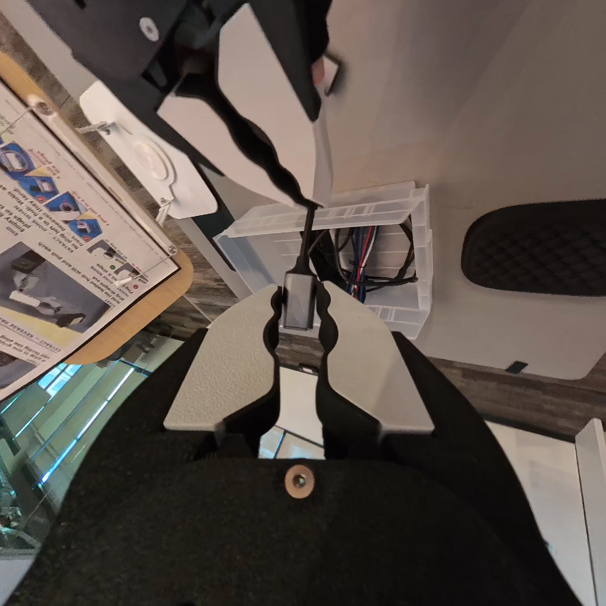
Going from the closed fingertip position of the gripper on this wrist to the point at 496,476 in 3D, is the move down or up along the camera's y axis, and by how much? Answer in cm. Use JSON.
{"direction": "down", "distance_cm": 4.5}

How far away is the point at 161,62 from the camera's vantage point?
0.10 m

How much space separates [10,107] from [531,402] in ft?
8.84

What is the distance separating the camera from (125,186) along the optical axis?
34.1 centimetres

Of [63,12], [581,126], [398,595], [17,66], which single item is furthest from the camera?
[17,66]

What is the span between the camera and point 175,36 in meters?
0.10

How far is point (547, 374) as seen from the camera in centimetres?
47.9

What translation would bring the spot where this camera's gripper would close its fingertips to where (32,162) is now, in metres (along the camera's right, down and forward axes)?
(-0.300, -0.148, 0.139)

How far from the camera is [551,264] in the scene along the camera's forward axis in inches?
12.04

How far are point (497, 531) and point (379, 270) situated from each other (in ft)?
1.40

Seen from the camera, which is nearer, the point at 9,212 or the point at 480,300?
the point at 9,212

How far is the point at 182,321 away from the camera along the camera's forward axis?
394.7 cm

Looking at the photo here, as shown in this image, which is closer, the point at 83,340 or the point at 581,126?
the point at 581,126

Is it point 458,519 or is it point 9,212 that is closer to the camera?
point 458,519

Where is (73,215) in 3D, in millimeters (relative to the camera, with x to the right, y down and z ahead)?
(-289, -110, 320)

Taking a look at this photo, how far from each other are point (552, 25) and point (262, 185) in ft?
0.84

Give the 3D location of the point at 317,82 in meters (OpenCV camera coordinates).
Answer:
(0.007, -0.113, 0.130)

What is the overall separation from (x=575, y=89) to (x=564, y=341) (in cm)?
36.7

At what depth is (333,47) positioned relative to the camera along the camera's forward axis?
247mm

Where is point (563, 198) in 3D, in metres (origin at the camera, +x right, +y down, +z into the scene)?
(0.274, -0.110, 0.267)

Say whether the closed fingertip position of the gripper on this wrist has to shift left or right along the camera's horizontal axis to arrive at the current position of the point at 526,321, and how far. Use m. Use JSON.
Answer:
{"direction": "right", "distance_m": 0.359}

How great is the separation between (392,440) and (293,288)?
9.1 cm

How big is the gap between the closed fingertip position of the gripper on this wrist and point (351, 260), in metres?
0.33

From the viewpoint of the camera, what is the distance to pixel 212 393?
0.230 feet

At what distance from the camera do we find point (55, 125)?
273mm

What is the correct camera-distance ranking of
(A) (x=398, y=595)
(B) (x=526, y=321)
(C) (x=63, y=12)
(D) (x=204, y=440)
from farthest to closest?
(B) (x=526, y=321) > (C) (x=63, y=12) > (D) (x=204, y=440) > (A) (x=398, y=595)

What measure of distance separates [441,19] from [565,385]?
2.15m
